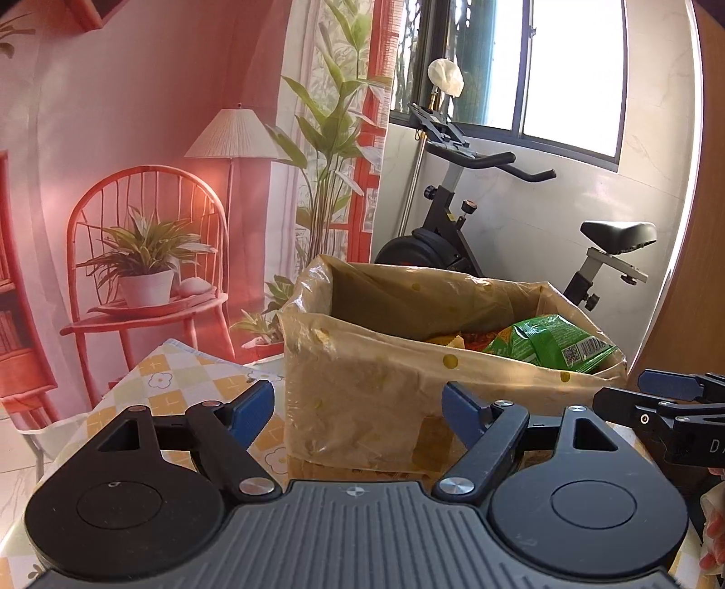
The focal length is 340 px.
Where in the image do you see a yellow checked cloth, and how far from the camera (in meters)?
(181, 380), 0.451 meters

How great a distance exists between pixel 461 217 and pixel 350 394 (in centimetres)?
99.2

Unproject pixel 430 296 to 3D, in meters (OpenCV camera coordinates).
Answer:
(0.086, -0.008, 0.382)

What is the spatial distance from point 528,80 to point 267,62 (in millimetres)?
1101

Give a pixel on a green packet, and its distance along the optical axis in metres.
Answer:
[543, 346], 0.248 metres

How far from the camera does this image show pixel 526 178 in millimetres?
1024

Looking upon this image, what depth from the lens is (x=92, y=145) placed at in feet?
1.479

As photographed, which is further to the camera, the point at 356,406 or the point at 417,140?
the point at 417,140

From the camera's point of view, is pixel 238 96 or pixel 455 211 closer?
pixel 238 96

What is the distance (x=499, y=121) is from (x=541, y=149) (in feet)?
0.946

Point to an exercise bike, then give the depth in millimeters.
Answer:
(453, 244), 1122 millimeters

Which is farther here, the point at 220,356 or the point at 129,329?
the point at 220,356

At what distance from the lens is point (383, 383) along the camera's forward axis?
0.219 m

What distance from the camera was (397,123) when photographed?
130.0cm

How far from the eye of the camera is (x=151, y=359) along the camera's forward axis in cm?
48.2

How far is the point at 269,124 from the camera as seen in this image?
68.6cm

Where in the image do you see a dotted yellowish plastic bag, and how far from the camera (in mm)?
(313, 326), 223 mm

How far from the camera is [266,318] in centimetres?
91.5

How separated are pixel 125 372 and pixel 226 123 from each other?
63.4 cm

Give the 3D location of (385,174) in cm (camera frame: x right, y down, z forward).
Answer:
(12.7, -53.5, 134.1)

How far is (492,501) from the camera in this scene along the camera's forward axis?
0.053 m
